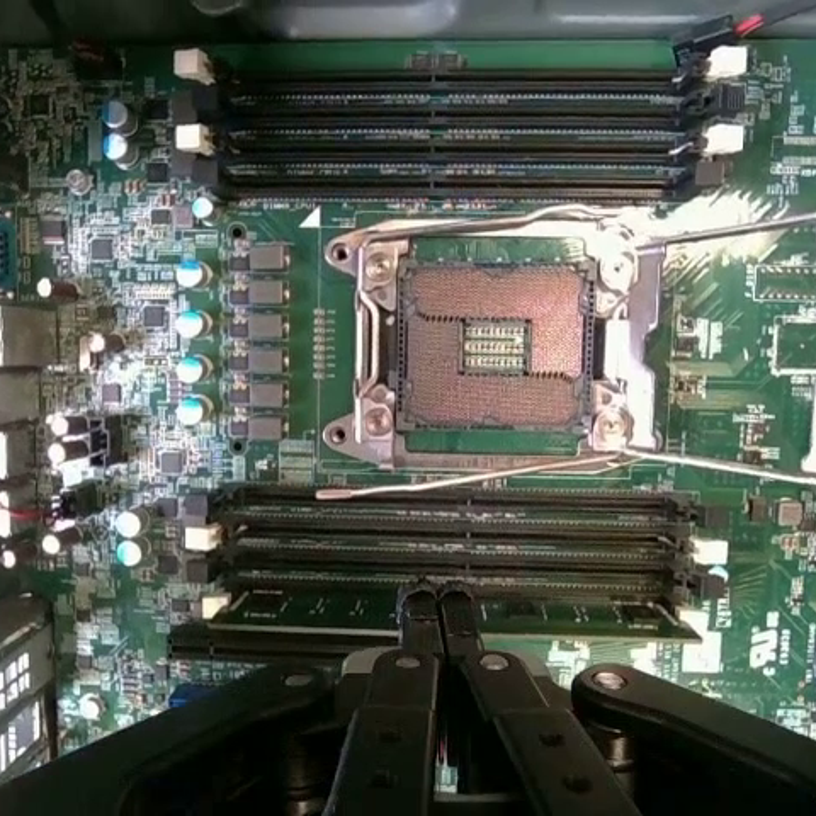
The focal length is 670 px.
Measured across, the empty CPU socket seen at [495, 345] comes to 6cm.
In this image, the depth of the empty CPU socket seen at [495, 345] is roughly 20cm.
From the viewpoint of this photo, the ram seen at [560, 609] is 20cm away.
